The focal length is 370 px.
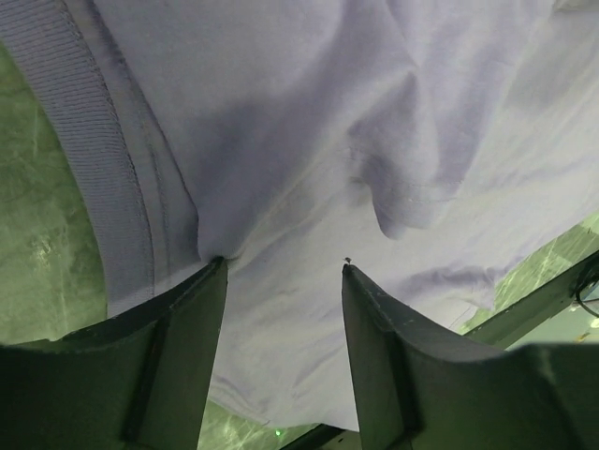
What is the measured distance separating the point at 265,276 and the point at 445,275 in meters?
0.181

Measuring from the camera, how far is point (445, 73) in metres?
0.146

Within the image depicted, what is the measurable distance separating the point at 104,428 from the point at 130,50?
0.095 meters

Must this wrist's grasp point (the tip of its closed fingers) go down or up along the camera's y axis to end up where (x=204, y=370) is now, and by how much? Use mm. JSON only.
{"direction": "down", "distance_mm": 28}

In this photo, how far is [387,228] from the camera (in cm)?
15.4

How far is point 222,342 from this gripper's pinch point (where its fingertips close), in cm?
7.5

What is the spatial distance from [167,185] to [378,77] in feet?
0.270

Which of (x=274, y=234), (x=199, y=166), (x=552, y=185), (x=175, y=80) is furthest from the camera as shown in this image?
(x=552, y=185)

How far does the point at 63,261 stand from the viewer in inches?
5.05

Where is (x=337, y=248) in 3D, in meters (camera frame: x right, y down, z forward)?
(0.022, 0.012, 0.206)

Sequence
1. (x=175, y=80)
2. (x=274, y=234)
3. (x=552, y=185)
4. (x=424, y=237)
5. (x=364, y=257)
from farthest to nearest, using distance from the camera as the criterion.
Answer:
(x=552, y=185) → (x=424, y=237) → (x=364, y=257) → (x=274, y=234) → (x=175, y=80)

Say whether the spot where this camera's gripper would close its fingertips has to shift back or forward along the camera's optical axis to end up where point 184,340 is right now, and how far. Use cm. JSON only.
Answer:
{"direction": "back", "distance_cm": 5.2}

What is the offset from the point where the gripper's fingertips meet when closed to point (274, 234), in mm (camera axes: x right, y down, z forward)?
(-5, -14, 19)

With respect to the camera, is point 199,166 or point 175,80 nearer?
point 175,80

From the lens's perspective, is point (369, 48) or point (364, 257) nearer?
point (369, 48)

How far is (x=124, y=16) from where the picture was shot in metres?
0.098

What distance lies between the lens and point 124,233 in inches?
5.29

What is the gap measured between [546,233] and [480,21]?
1.031 feet

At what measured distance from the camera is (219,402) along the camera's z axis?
8.93 inches

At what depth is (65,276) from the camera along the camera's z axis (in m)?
0.132

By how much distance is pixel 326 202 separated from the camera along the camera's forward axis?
6.94 inches

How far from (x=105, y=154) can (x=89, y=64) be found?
27 millimetres

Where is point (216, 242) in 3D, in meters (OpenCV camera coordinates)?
(-0.031, 0.006, 0.140)

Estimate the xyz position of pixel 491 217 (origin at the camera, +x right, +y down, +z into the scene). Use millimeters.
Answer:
(155, -8, 291)

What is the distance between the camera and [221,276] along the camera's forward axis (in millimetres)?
138

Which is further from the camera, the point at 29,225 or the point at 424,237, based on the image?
the point at 424,237

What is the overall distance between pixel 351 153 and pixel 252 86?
50mm
